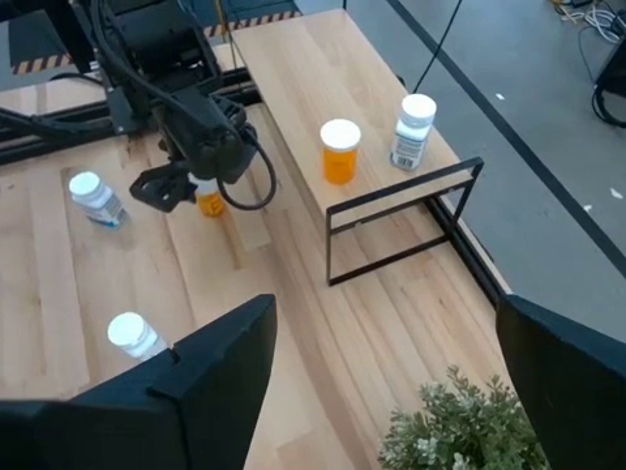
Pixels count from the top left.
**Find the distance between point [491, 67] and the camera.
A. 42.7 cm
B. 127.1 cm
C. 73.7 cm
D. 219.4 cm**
D.

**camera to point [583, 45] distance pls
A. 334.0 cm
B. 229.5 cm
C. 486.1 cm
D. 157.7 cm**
B.

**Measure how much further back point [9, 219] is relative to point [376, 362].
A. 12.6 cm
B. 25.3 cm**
A.

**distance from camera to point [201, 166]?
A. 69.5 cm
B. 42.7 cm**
B.

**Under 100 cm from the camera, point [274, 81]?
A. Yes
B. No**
A.

